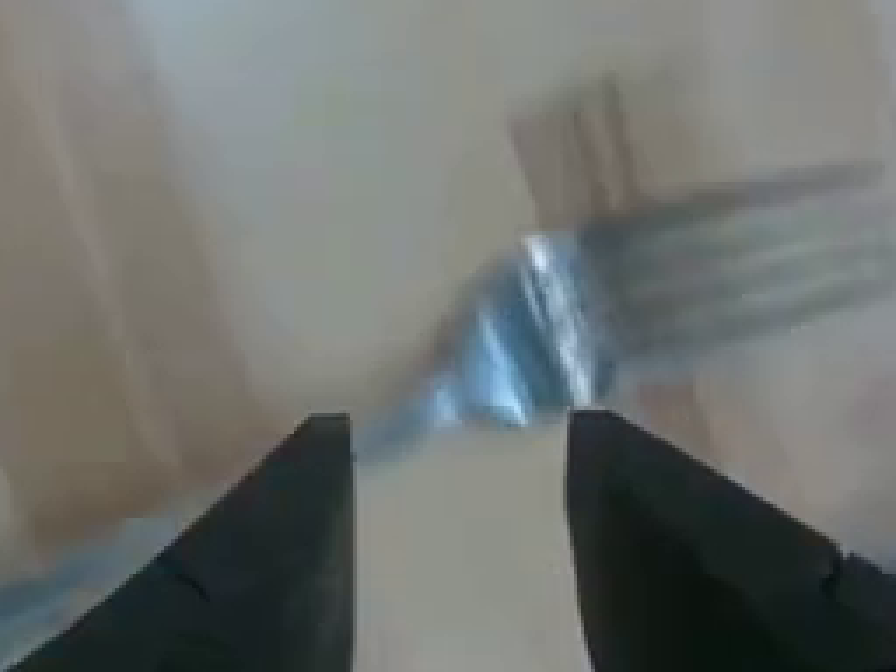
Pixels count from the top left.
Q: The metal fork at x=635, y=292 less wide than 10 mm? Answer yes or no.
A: No
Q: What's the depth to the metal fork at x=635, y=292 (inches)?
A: It's about 7.5 in away.
